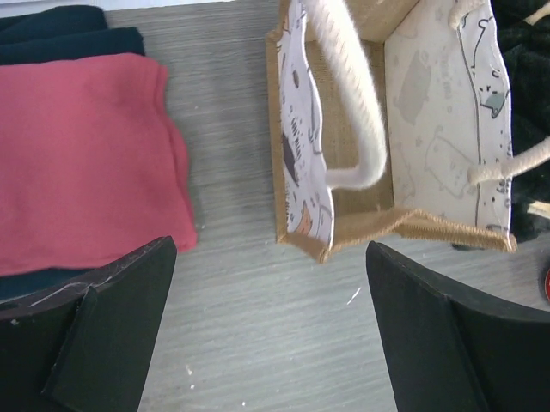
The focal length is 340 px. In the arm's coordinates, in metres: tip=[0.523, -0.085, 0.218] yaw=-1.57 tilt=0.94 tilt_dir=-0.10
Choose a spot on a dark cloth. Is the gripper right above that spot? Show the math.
Dark cloth: pixel (60, 26)
Spot straight below the gripper: (247, 234)
Error right in the picture ≈ -0.172 m
Error up in the picture ≈ 0.186 m
Picture right, in the arm's axes = (cos(yaw), sin(yaw)) = (cos(-1.57), sin(-1.57)) = (0.001, -1.000)
Picture up, in the arm's axes = (-sin(yaw), cos(yaw)) = (1.000, 0.001)
Move = error right × picture right + error up × picture up = -0.172 × (0.001, -1.000) + 0.186 × (1.000, 0.001) = (0.186, 0.172) m
New position = tip + move = (0.523, -0.085) + (0.186, 0.172) = (0.709, 0.087) m
Length of the move = √(0.186² + 0.172²) = 0.253 m
Lined up (within 0.02 m)? 0.253 ≥ 0.02, so no
